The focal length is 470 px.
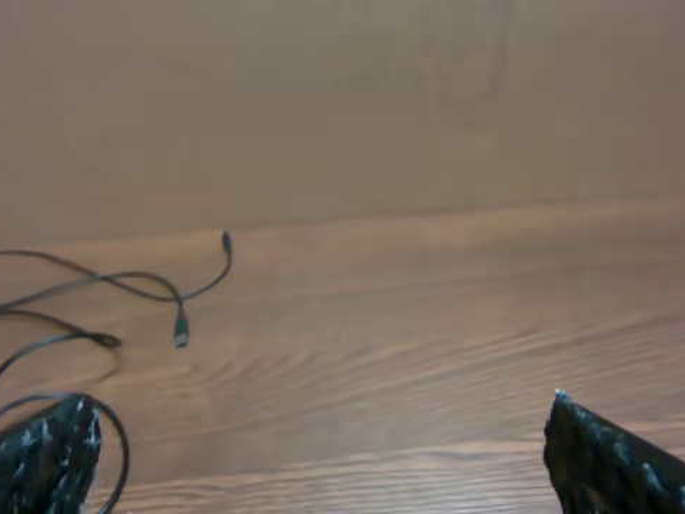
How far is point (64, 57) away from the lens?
51.8cm

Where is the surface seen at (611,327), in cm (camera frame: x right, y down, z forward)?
(29.5, 7.8, 51.5)

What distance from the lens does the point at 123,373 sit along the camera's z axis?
1.506 feet

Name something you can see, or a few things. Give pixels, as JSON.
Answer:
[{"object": "cables", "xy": [106, 340]}]

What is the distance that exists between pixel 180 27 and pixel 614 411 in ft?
1.962

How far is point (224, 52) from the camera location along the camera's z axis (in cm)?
54.1

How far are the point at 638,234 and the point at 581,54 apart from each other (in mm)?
259

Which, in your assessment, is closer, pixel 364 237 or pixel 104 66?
pixel 104 66

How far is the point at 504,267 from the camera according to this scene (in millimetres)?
598

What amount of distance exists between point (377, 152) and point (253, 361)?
33.5cm

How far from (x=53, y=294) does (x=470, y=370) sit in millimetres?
494

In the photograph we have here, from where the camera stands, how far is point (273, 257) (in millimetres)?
613

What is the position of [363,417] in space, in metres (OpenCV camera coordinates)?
(0.019, 0.146, 0.423)

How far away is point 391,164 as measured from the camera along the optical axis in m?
0.659

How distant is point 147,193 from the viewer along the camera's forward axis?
0.626 m

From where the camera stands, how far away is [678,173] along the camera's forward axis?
742mm

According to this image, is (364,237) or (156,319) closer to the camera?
(156,319)

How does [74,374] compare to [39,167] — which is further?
[39,167]
